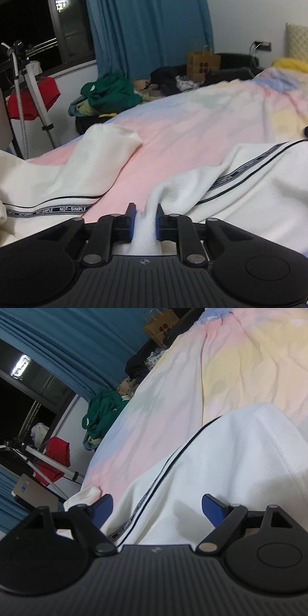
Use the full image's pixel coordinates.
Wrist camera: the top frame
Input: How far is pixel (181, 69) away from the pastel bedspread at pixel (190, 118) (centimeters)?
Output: Roughly 157cm.
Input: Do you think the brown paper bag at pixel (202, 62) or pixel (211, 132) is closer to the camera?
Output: Pixel (211, 132) is nearer.
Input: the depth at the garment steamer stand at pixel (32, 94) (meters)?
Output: 0.88m from the camera.
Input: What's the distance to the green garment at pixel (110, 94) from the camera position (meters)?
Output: Roughly 1.18m.
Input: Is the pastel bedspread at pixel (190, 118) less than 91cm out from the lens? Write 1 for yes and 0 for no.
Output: 1
